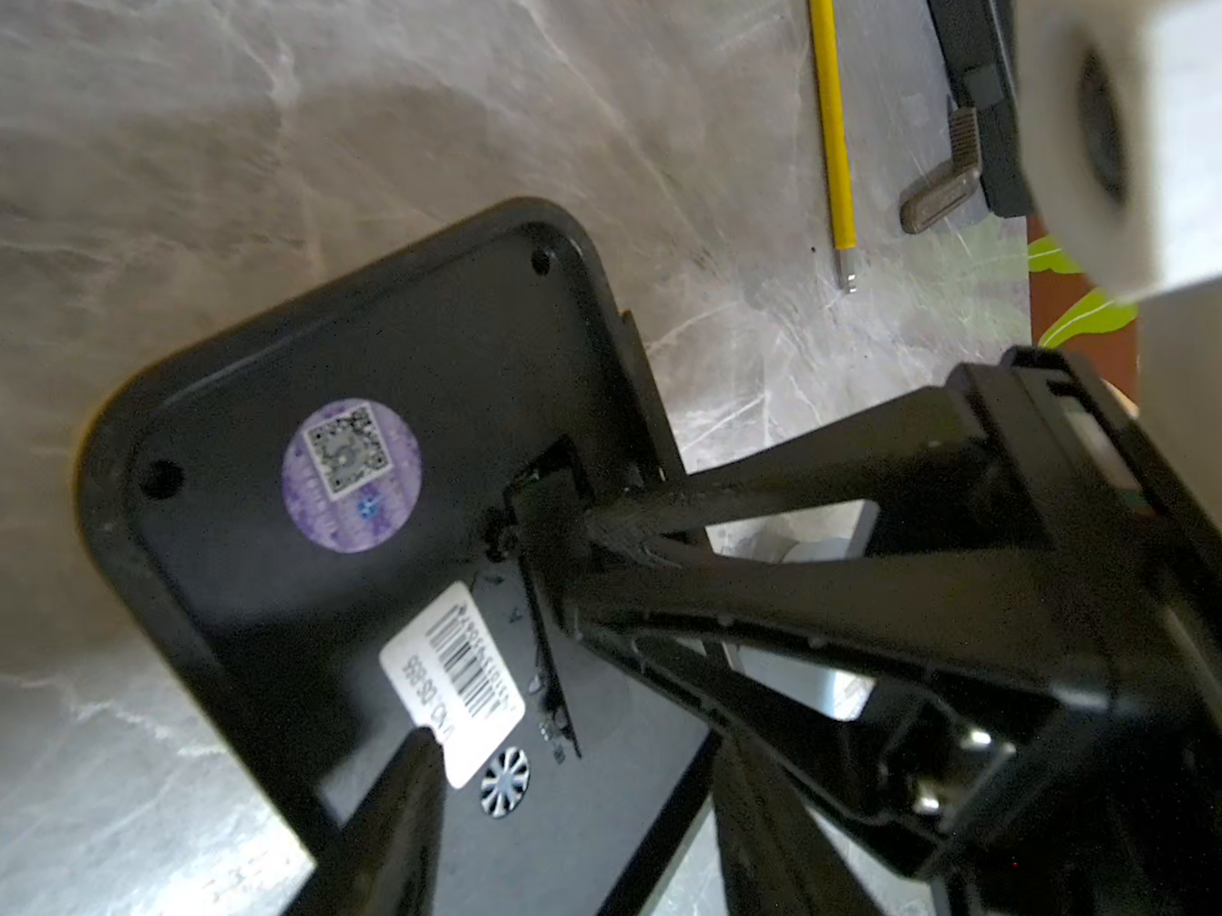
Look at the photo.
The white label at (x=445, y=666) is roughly 0.02 m across.
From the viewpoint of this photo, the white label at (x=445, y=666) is 0.11 m away.
